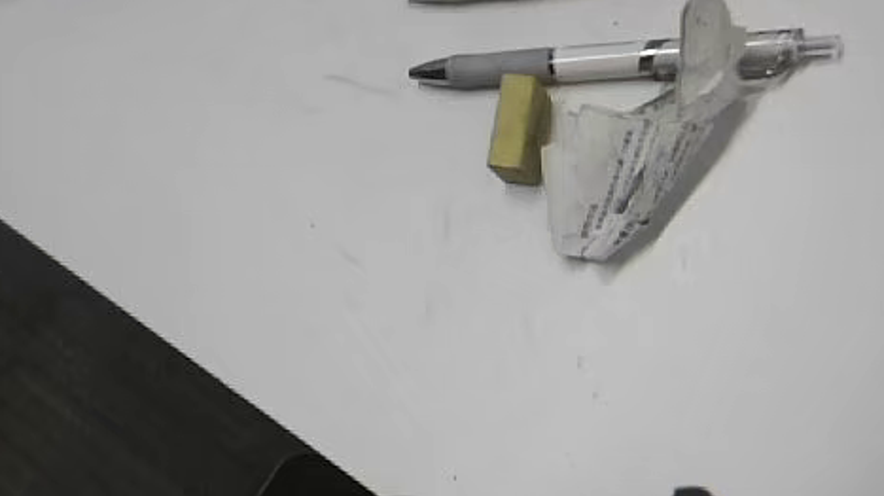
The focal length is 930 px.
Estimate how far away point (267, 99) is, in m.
0.35
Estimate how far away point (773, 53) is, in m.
0.30
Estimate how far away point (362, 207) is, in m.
0.33
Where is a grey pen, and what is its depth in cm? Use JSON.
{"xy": [585, 61], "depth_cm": 31.2}
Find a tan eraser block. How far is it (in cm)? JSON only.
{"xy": [519, 127], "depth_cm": 29.8}
